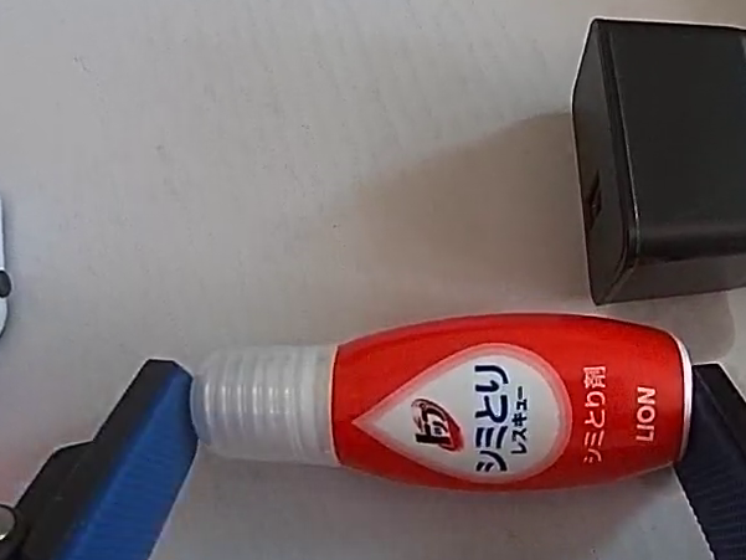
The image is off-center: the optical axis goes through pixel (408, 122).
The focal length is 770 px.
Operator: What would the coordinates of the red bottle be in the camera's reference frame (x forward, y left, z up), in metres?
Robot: (0.103, -0.007, -0.033)
